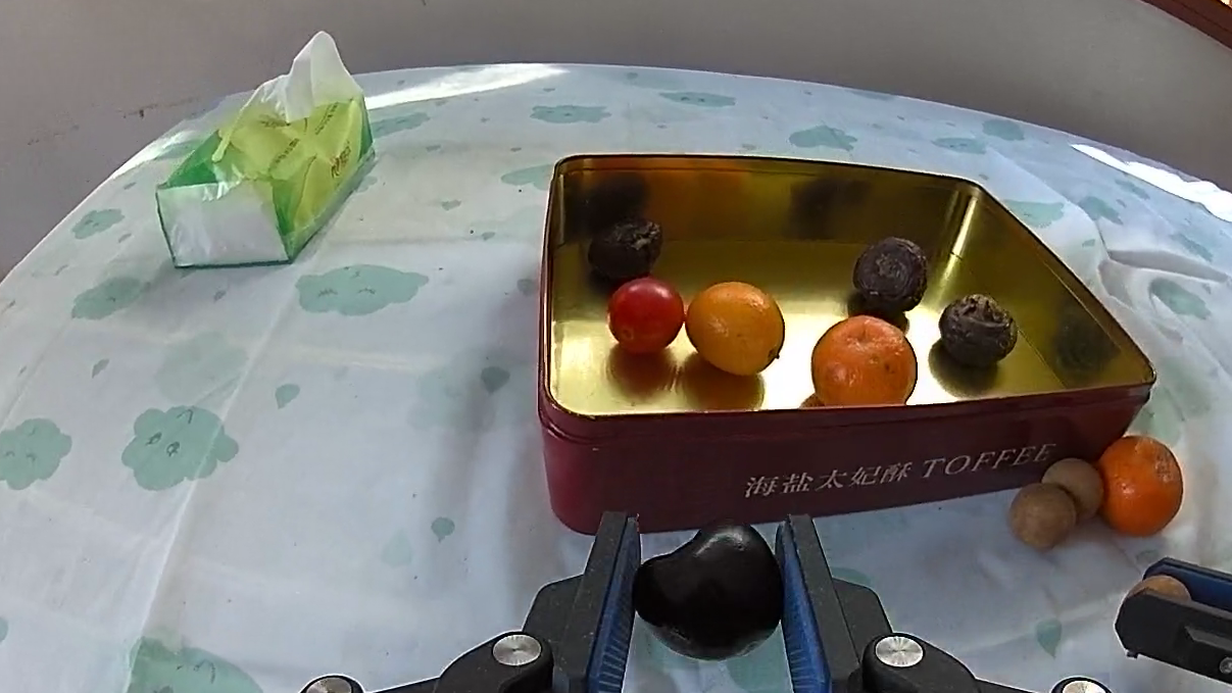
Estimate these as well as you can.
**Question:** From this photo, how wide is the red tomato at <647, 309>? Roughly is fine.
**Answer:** 3 centimeters

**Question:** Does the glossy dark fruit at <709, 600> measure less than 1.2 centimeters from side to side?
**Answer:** nope

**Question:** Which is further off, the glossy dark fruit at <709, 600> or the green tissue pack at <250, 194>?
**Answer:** the green tissue pack

